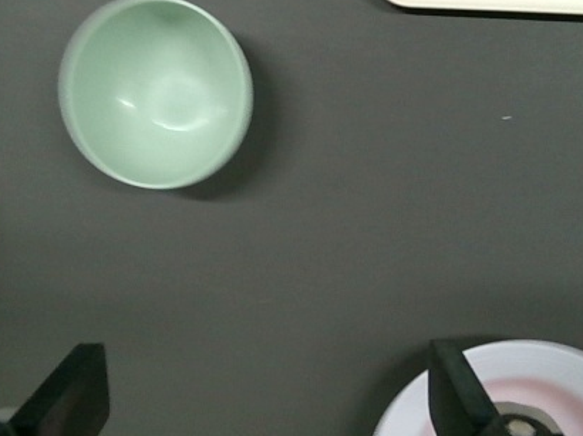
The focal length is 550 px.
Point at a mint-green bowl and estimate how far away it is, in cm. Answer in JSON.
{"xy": [155, 84], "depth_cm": 43.4}
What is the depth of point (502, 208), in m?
0.428
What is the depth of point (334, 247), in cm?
44.1
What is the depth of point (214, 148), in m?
0.402
